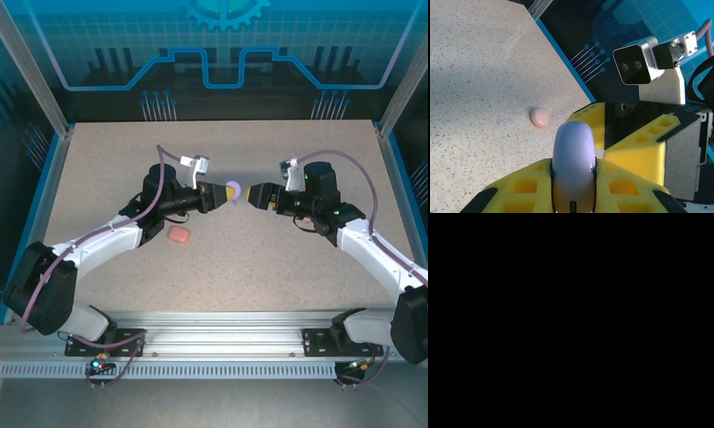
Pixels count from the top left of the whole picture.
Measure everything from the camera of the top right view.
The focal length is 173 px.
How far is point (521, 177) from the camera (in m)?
0.072
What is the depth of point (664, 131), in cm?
11.4
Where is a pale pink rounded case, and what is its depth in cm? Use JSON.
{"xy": [539, 117], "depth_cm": 39.4}
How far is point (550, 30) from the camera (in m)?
0.731
